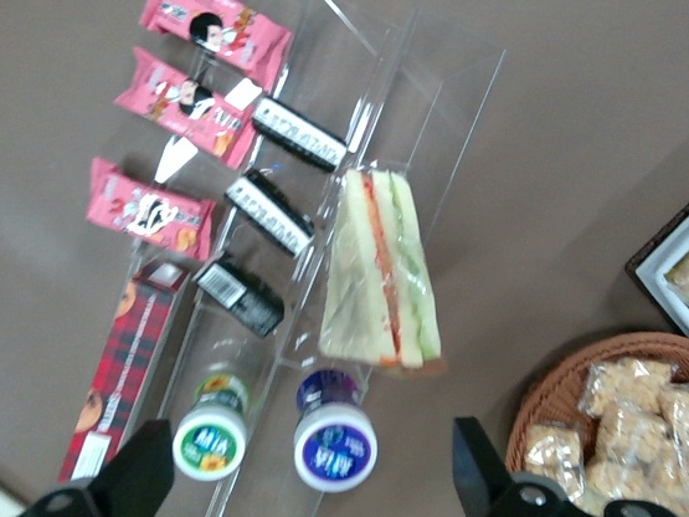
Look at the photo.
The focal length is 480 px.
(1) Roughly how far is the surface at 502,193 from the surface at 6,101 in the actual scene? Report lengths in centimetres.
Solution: The distance is about 51.5 centimetres.
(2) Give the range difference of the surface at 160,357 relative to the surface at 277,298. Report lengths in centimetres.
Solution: It's 7.5 centimetres deeper.
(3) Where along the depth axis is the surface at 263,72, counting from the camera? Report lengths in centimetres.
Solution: 43.1 centimetres.
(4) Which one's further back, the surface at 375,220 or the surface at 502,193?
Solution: The surface at 502,193 is the farther one.
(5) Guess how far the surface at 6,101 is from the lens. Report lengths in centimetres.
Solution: The depth is 46.5 centimetres.
